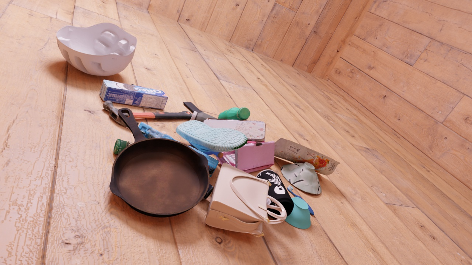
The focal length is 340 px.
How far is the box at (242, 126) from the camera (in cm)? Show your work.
Edge pixels: (203, 122), (265, 128)
True span ≈ 21.8 cm
Span in pixels = √((265 − 203)² + (128 − 122)²) = 62 px
Depth = focal length × true span ÷ span in pixels = 340 × 21.8 ÷ 62 = 119.5 cm
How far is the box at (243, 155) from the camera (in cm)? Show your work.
Edge pixels: (217, 159), (275, 146)
True span ≈ 19.9 cm
Span in pixels = √((275 − 217)² + (159 − 146)²) = 59 px
Depth = focal length × true span ÷ span in pixels = 340 × 19.9 ÷ 59 = 114.7 cm
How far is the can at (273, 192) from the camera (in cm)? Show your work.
Edge pixels: (271, 169), (287, 215)
True span ≈ 14.4 cm
Span in pixels = √((287 − 271)² + (215 − 169)²) = 49 px
Depth = focal length × true span ÷ span in pixels = 340 × 14.4 ÷ 49 = 99.9 cm
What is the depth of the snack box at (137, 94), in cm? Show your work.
Edge pixels: (100, 89), (166, 101)
True span ≈ 23.7 cm
Span in pixels = √((166 − 100)² + (101 − 89)²) = 67 px
Depth = focal length × true span ÷ span in pixels = 340 × 23.7 ÷ 67 = 120.3 cm
